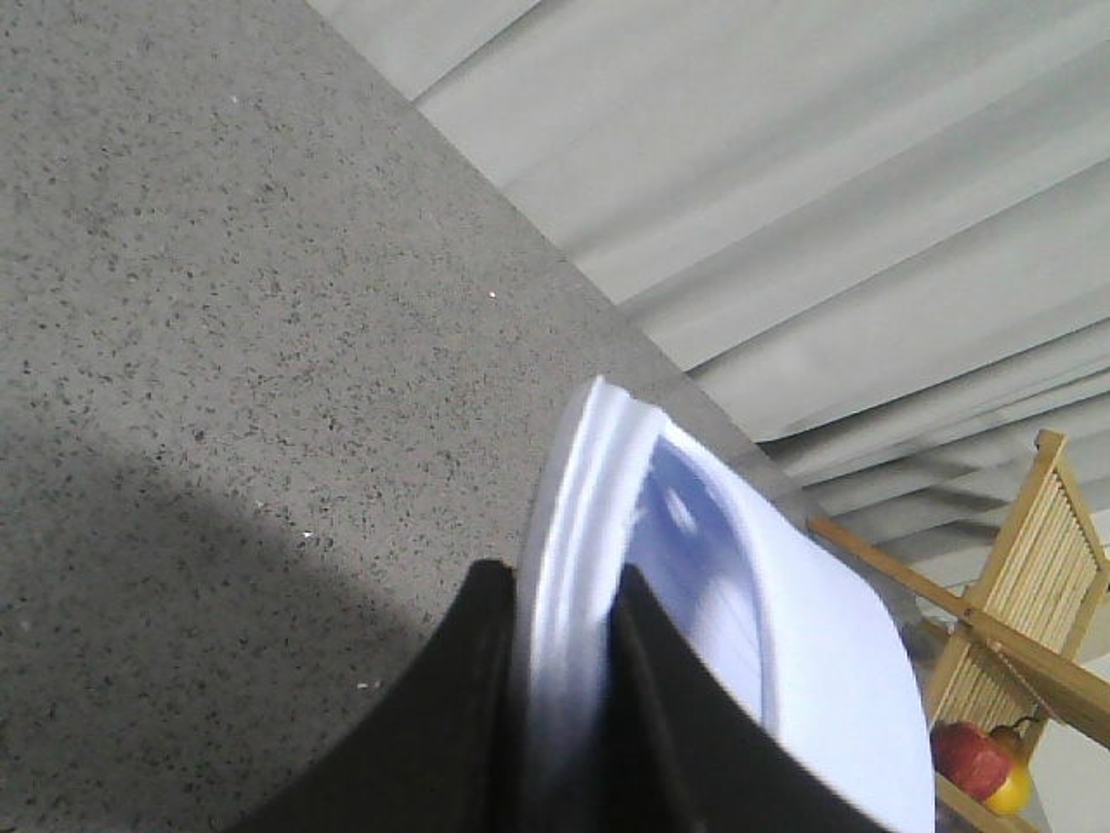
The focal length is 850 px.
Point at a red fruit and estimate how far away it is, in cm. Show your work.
Pixel: (968, 759)
Edges: (949, 778), (986, 736)
Apparent size = sqrt((986 - 949)**2 + (778 - 736)**2) = 56 px
Actual size ~ 5.4 cm
Depth = focal length * actual size / apparent size = 850 * 5.4 / 56 = 82.0 cm
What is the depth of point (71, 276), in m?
0.296
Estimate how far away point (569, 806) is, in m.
0.089
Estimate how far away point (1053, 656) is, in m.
0.788
